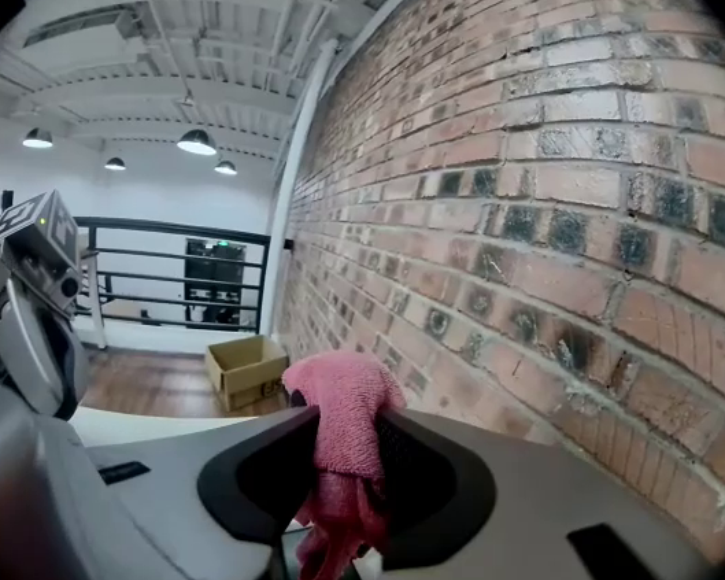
### what depth is the cloth at (341, 377) at
(in cm)
About 9.8cm from the camera.

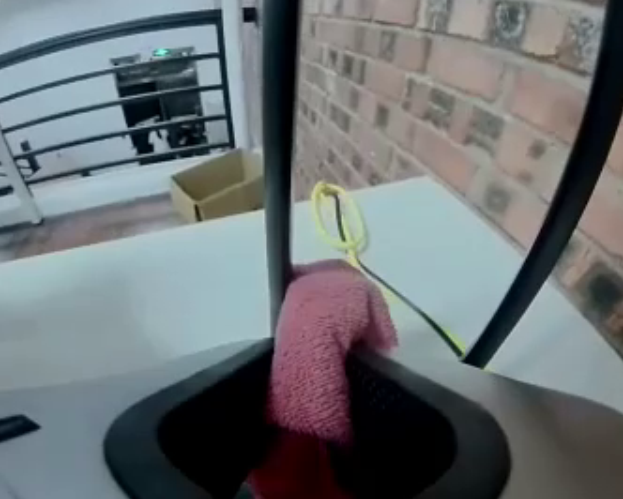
### what depth is the cloth at (318, 357) at
(in cm)
About 9.6cm from the camera.

